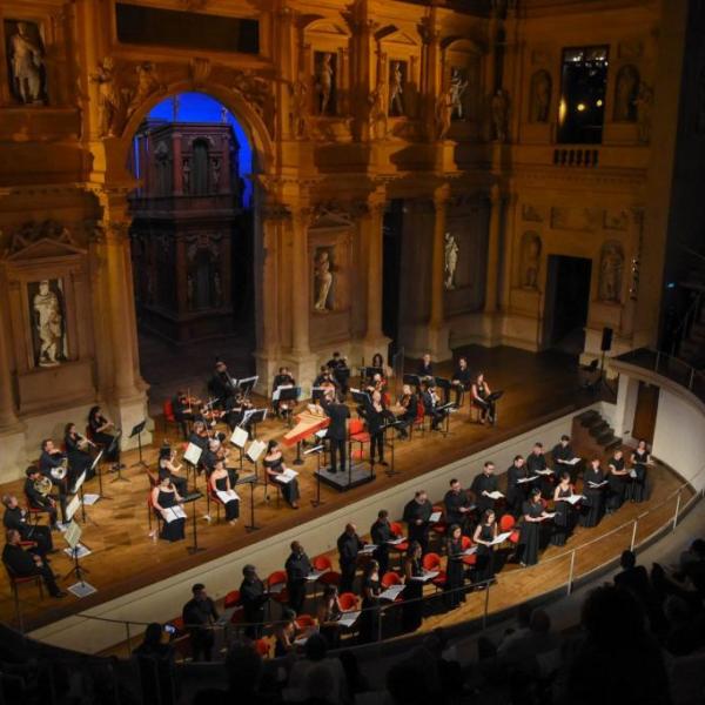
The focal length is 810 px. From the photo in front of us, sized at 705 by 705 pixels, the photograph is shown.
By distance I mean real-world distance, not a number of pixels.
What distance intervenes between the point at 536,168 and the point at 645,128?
3448 millimetres

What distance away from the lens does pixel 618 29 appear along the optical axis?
20594mm

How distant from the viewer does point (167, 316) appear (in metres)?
24.2

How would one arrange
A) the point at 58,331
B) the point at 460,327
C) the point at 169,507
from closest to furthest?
the point at 169,507, the point at 58,331, the point at 460,327

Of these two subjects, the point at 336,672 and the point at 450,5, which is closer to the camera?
the point at 336,672

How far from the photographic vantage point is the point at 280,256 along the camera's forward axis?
19.4m

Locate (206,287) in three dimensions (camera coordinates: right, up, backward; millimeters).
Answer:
(-4414, 1968, -24453)

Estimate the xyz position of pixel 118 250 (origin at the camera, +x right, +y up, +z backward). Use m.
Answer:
(-4.65, 2.01, -16.06)

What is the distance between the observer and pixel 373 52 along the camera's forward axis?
19719mm

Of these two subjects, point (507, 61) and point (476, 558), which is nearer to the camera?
point (476, 558)

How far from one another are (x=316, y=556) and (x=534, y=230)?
1302 centimetres

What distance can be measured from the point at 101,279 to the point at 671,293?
13.4 m

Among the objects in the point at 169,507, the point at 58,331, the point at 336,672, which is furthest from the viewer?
the point at 58,331

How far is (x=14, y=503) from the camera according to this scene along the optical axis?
39.0 ft

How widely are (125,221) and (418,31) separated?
9.70 m

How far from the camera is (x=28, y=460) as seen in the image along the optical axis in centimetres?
1548

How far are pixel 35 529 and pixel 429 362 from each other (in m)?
9.84

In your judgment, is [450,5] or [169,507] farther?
[450,5]

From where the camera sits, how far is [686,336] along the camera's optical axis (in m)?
19.9

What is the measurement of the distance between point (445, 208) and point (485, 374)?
15.3 ft

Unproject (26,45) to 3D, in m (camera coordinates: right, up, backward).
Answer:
(-5.76, 5.42, -14.30)

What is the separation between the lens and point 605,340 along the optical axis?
1981 cm

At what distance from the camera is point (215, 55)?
55.5 ft
